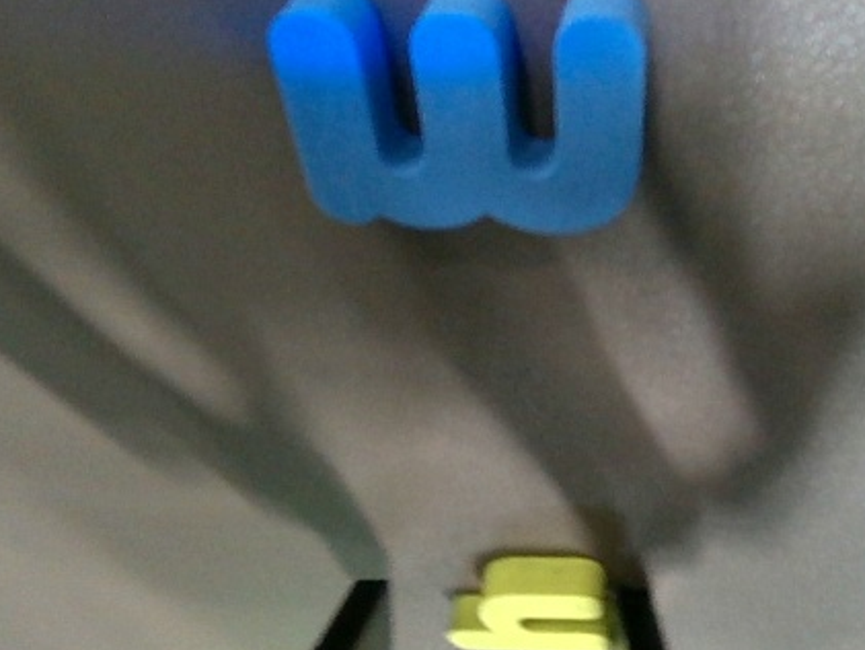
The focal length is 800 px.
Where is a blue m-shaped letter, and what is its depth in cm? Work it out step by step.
Position in the image: (471, 165)
Edge pixels: (285, 104), (645, 109)
Size in the image = sqrt((645 - 285)**2 + (109 - 104)**2) = 360 px
Actual size ~ 3.6 cm
Distance from the camera = focal length * actual size / size in the image = 800 * 3.6 / 360 = 8.0 cm
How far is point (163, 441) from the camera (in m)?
0.137
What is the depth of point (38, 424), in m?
0.138
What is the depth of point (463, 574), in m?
0.154
